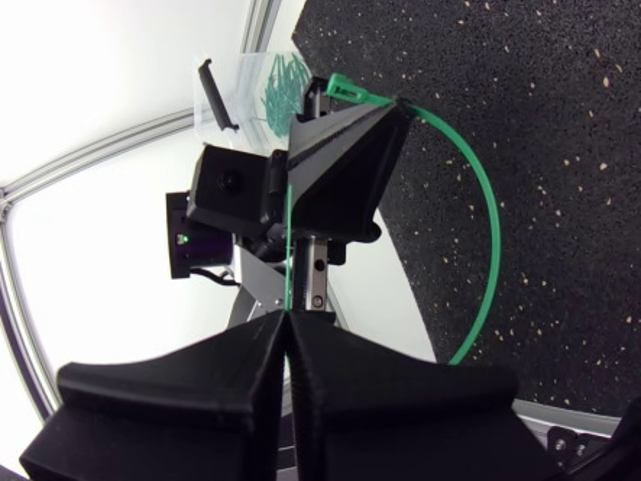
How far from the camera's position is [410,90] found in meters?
0.309

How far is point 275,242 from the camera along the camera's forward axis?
230mm

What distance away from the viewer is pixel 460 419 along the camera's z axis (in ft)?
0.134

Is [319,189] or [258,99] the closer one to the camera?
[319,189]

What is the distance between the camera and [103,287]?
0.652m

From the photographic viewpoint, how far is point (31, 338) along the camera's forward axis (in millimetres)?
544

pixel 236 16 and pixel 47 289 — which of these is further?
pixel 47 289

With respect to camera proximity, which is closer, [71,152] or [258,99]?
[258,99]

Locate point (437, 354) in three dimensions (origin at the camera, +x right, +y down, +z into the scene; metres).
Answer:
(0.177, 0.169, 0.451)

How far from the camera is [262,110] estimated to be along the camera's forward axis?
0.473 m

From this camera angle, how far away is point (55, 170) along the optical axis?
60.9cm

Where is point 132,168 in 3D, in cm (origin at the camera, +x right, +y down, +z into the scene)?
(-46.6, -17.8, 71.1)

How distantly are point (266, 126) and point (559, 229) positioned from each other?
0.412 meters

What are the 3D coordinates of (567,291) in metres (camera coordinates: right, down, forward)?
(0.218, 0.046, 0.226)

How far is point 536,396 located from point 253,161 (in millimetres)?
379

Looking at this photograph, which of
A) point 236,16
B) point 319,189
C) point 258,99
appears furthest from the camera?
point 236,16

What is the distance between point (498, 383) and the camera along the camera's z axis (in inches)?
1.60

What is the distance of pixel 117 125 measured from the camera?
2.135ft

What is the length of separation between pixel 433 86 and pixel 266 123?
0.274 meters

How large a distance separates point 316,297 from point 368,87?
0.292 metres

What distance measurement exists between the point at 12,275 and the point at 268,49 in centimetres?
81.7

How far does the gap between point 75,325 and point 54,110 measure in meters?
0.498

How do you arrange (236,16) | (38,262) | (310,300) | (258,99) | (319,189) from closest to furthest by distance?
(319,189), (310,300), (258,99), (236,16), (38,262)
